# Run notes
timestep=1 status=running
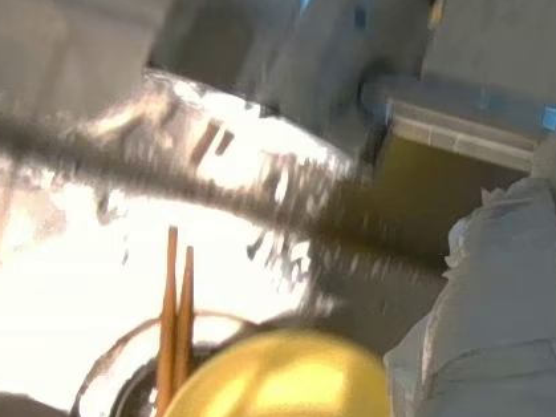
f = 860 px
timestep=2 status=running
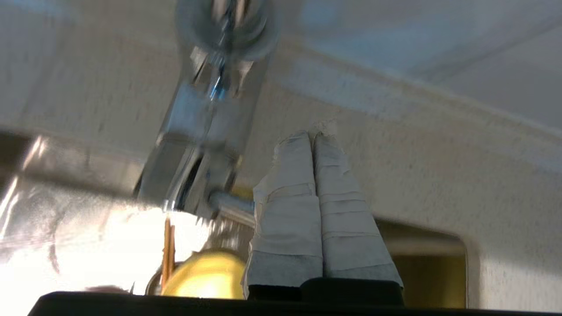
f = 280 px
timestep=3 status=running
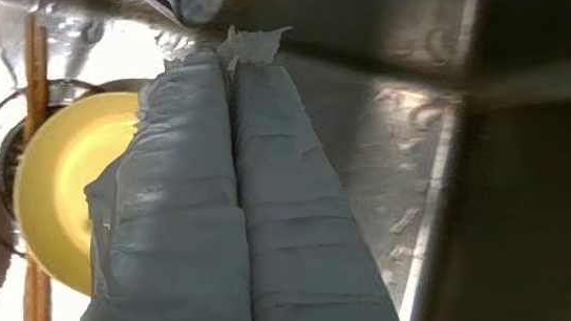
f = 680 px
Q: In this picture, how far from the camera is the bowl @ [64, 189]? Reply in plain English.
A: The depth at the bowl @ [64, 189] is 0.404 m.
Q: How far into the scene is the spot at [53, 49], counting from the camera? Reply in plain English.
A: The depth at the spot at [53, 49] is 0.414 m.
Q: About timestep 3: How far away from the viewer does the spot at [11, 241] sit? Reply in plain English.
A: The range from the camera to the spot at [11, 241] is 0.417 m.
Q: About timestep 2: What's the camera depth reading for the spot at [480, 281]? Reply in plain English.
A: The distance between the lens and the spot at [480, 281] is 0.257 m.
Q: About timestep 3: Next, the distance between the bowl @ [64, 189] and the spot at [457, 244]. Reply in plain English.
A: The direct distance between the bowl @ [64, 189] and the spot at [457, 244] works out to 0.245 m.
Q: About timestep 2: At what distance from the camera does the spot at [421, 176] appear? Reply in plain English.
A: Relative to the camera, the spot at [421, 176] sits at a depth of 0.265 m.
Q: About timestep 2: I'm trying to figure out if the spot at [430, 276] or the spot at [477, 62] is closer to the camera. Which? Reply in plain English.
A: Between the spot at [477, 62] and the spot at [430, 276], the nearer to the camera turns out to be the spot at [477, 62].
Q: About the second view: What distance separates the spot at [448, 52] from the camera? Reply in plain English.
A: Along the camera's viewing axis, the spot at [448, 52] is 0.194 m out.
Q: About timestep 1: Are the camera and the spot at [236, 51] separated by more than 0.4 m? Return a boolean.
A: False
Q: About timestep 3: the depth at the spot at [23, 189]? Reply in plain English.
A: The depth of the spot at [23, 189] is 0.393 m.
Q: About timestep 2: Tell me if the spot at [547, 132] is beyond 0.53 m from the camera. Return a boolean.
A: False
